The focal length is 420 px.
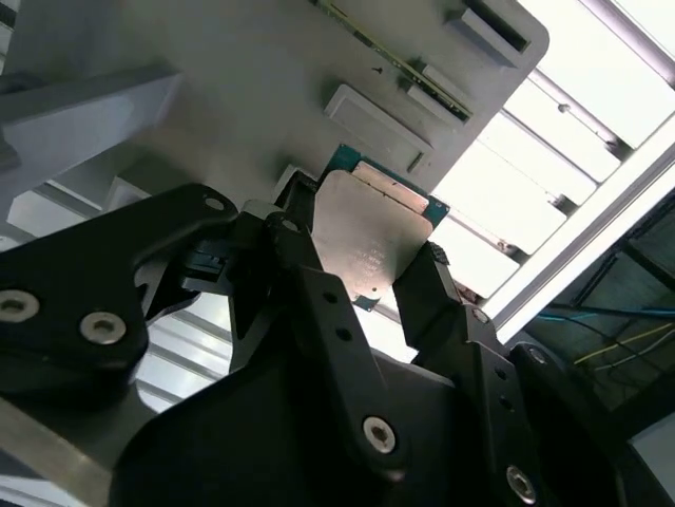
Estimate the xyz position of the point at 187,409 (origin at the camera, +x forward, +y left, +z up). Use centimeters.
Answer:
(6.4, 2.3, -2.4)

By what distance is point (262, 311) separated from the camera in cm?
10.0

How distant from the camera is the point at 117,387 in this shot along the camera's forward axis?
2.43 inches

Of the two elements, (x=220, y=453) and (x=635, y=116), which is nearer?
(x=220, y=453)

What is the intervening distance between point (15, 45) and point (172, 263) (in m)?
0.184

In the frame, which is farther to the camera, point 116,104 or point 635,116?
point 635,116

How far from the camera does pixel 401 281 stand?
0.156 meters

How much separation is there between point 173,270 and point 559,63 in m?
0.210

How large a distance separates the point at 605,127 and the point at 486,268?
0.333 ft

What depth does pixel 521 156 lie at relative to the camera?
23.1 cm

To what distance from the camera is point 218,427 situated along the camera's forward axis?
0.205ft

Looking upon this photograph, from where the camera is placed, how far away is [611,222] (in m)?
0.245

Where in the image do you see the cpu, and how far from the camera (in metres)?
[370, 226], 0.146 metres

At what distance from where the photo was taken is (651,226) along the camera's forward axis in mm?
1123

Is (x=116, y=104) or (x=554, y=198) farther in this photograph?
(x=554, y=198)

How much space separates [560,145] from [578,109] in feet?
0.065

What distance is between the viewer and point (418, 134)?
0.216 metres

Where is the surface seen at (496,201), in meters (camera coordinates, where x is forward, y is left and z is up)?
(0.242, -0.093, 0.029)
